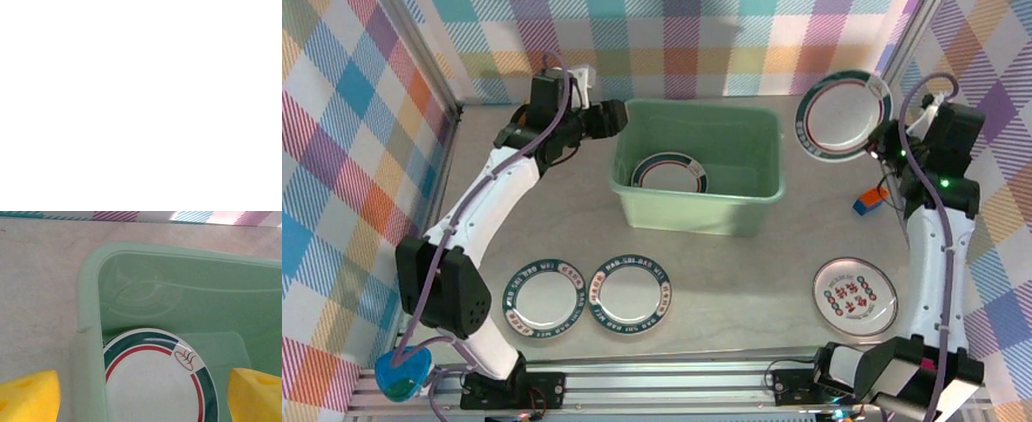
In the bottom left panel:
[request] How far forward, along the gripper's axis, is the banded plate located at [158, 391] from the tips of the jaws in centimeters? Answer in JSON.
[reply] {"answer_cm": 17.1}
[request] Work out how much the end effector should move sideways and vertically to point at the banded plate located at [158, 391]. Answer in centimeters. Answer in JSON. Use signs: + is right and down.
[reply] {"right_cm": 2.2, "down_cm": 19.5}
